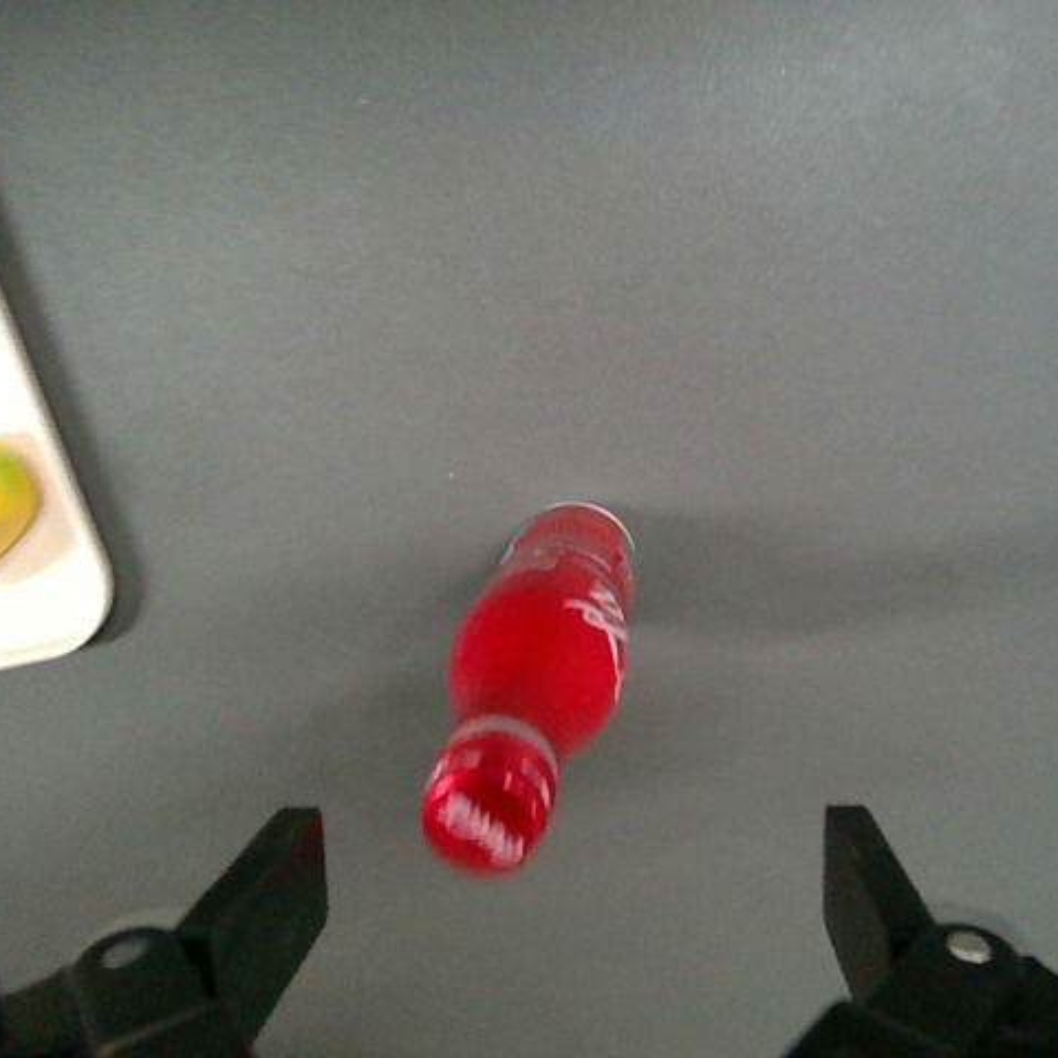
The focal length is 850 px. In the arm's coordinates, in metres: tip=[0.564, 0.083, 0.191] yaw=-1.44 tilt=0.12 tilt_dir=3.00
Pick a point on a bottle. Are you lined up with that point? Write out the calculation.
Bottle: at (536, 660)
Going straight down, the gripper lands at: (587, 688)
Gap right in the image ≈ -0.012 m
Gap up in the image ≈ 0.008 m
Image right, in the arm's axes = (cos(yaw), sin(yaw)) = (cos(-1.44), sin(-1.44)) = (0.130, -0.991)
Image up, in the arm's axes = (-sin(yaw), cos(yaw)) = (0.991, 0.130)
Move = gap right × image right + gap up × image up = -0.012 × (0.130, -0.991) + 0.008 × (0.991, 0.130) = (0.006, 0.013) m
New position = tip + move = (0.564, 0.083) + (0.006, 0.013) = (0.570, 0.096) m
Length of the move = √(0.006² + 0.013²) = 0.014 m
Lined up (within 0.02 m)? 0.014 < 0.02, so yes
